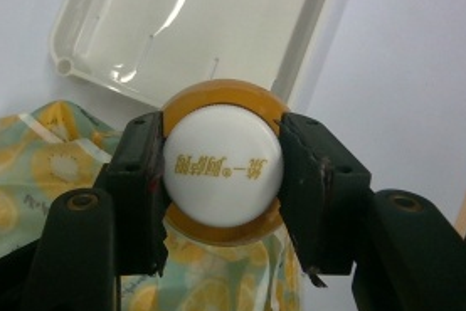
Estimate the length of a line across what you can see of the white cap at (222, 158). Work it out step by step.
Real span ≈ 3.2 cm
Opposite edges: (222, 105), (222, 226)
Span in the image = 226 − 105 = 121 px
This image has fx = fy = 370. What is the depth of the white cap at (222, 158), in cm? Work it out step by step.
Distance = focal length × real span ÷ span in the image = 370 × 3.2 ÷ 121 = 9.8 cm
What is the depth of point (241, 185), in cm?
9.6
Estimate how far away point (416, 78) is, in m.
0.307
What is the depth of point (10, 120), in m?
0.285
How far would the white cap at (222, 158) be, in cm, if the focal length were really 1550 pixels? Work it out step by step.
Distance = focal length × real span ÷ span in the image = 1550 × 3.2 ÷ 121 = 41.0 cm
